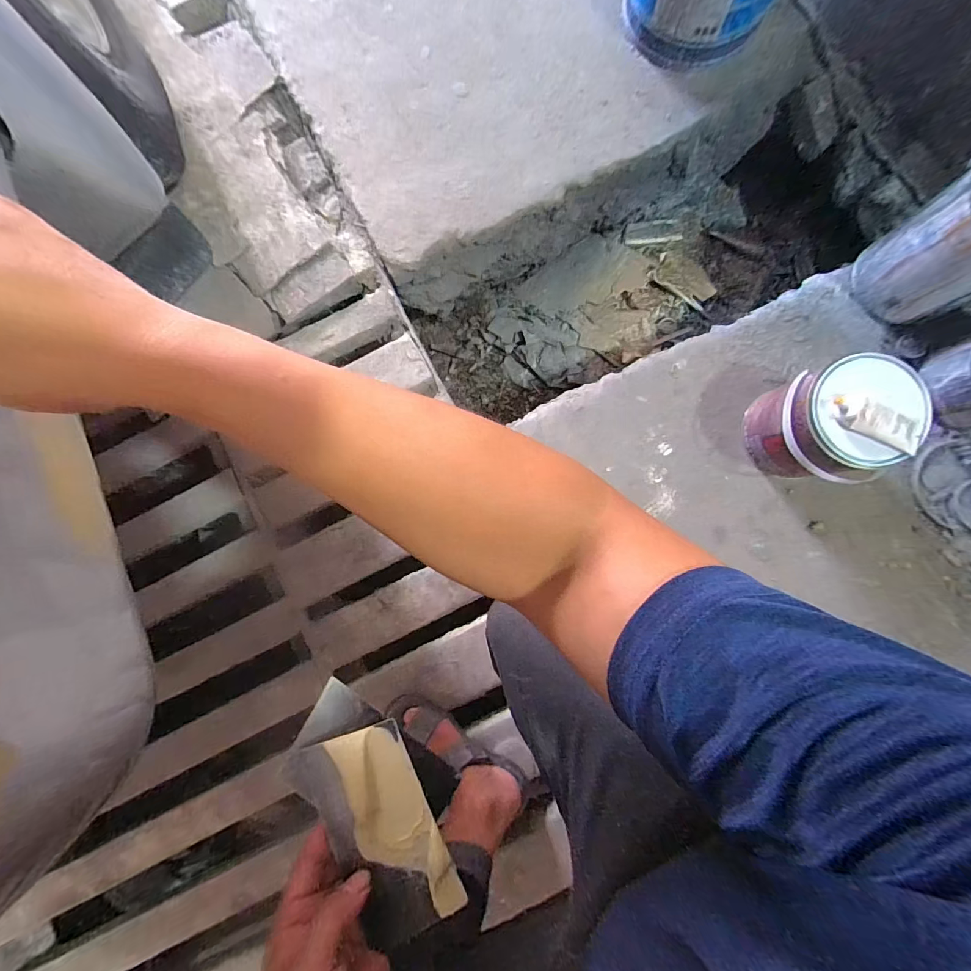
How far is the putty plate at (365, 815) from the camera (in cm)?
30.4
